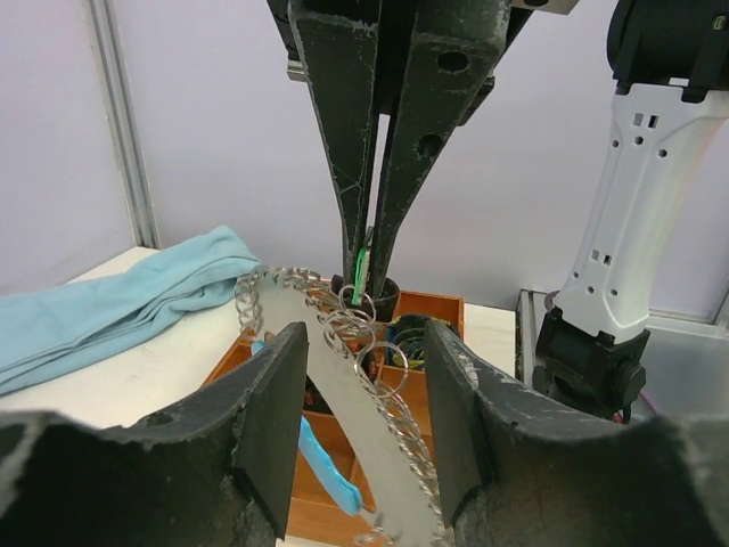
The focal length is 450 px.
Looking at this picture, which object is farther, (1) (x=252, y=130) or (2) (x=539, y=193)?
(1) (x=252, y=130)

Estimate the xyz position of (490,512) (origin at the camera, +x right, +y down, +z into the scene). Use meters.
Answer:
(0.018, 0.036, 0.067)

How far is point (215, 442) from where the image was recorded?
61mm

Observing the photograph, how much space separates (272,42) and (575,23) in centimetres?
42.8

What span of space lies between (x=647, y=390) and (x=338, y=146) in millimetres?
551

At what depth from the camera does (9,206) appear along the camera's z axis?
0.64 m

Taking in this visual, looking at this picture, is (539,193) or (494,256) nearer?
(539,193)

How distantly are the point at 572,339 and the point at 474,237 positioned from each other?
351 mm

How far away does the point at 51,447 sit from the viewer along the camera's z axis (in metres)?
0.03

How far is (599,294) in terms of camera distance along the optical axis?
1.194 feet

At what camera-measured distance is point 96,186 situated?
76.9cm

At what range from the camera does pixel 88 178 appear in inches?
29.60

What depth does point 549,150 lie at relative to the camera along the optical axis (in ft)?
2.09

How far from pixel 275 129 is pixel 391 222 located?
633 mm

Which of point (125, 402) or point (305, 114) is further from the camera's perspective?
point (305, 114)

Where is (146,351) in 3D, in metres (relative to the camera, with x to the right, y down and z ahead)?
(-0.287, 0.101, 0.563)

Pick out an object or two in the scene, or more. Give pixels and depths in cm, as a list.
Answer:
- thin green tag (360, 269): 17.4 cm

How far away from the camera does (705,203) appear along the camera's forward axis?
2.001 ft
